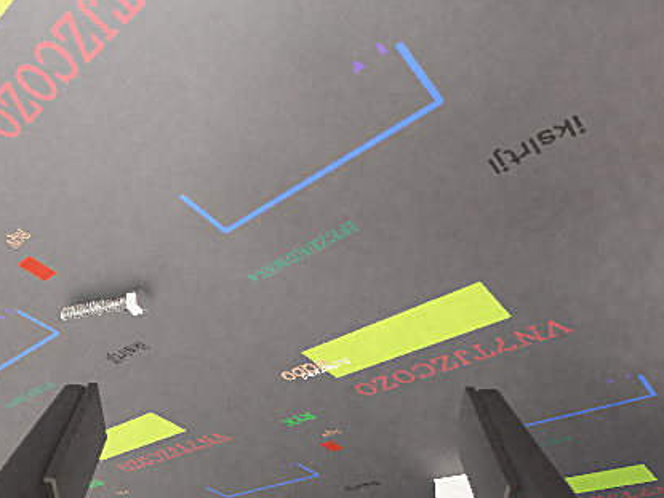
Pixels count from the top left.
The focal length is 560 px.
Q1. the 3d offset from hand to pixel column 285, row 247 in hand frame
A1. right 0.1 inches, up 0.2 inches, forward 3.2 inches

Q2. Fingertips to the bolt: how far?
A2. 4.3 inches

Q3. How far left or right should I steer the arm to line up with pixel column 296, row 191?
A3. right 0.2 inches

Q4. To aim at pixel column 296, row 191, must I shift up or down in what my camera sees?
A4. up

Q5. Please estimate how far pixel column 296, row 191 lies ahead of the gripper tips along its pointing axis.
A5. 2.8 inches

